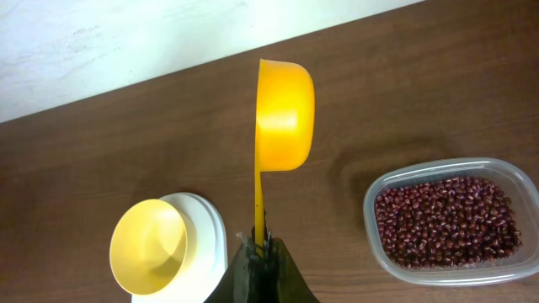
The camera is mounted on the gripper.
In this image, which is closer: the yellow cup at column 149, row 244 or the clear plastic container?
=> It's the clear plastic container.
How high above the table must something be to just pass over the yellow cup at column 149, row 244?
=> Its top is 3 inches up.
